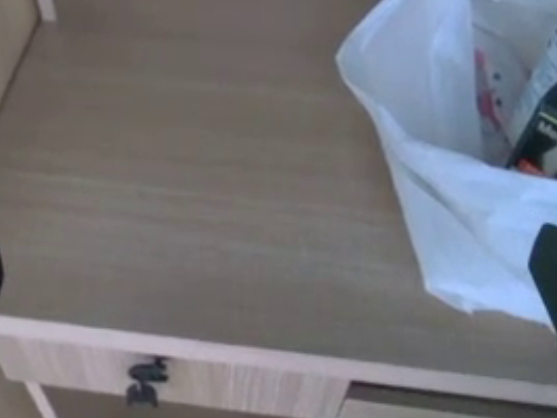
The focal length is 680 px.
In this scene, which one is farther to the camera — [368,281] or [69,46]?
[69,46]

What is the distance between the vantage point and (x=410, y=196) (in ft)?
1.643

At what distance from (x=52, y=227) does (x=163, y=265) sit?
0.090m

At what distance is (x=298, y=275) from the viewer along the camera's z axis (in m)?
0.498

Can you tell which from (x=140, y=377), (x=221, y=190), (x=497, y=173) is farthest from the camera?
(x=221, y=190)

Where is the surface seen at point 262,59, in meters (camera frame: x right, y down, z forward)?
(-0.017, -0.134, 0.648)

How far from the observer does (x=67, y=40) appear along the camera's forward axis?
0.641 meters

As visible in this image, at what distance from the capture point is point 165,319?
46.2cm

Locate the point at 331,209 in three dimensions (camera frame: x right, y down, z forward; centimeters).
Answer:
(3.8, 0.1, 54.1)

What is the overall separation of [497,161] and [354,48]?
0.481 ft

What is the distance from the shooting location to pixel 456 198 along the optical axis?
0.471 metres

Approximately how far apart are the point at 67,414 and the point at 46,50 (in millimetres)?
378

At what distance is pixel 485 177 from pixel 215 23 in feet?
1.091

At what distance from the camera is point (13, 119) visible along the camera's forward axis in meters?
0.570

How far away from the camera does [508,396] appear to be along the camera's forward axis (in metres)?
0.473

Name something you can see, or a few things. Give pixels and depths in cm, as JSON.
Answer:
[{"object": "dark latch", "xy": [144, 385], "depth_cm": 49.9}]

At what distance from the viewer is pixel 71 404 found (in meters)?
0.735

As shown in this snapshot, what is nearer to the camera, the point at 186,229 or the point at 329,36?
the point at 186,229
